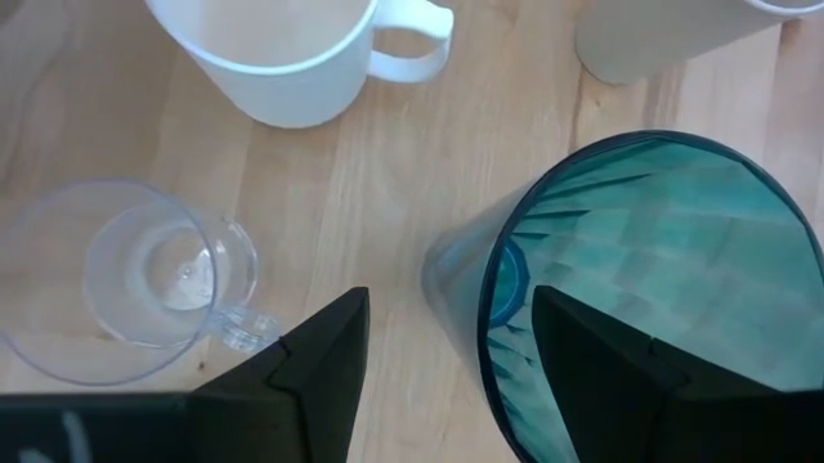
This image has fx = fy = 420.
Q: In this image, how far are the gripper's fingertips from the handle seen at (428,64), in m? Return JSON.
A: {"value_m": 0.134}
